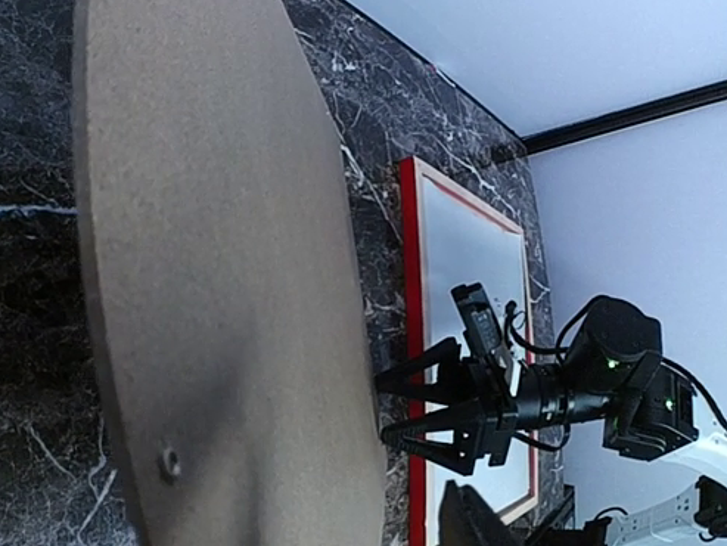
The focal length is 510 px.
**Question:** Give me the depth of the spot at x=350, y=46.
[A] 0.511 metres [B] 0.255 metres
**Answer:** A

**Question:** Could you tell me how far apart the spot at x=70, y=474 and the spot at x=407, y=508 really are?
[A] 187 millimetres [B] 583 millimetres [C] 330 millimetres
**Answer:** C

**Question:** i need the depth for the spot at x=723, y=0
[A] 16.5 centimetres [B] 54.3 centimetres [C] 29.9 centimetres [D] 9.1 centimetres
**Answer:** B

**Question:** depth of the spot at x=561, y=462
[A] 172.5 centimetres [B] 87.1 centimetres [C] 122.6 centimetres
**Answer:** B

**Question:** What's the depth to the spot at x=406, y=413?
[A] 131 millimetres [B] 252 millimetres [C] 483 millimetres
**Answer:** C

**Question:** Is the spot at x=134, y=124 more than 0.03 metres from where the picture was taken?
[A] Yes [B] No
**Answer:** A

